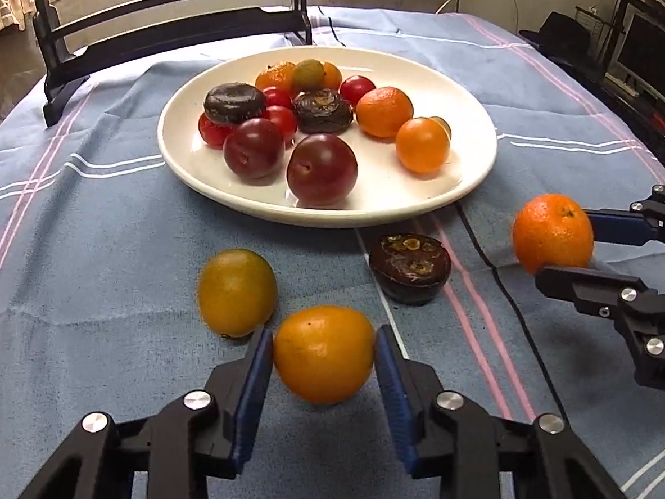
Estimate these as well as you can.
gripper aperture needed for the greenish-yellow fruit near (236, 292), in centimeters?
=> 4
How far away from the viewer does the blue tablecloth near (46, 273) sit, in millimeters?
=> 168
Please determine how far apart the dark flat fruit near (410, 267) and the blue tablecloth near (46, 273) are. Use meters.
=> 0.22
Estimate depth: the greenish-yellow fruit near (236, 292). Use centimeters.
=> 14
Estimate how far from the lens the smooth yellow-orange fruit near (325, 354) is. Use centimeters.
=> 11
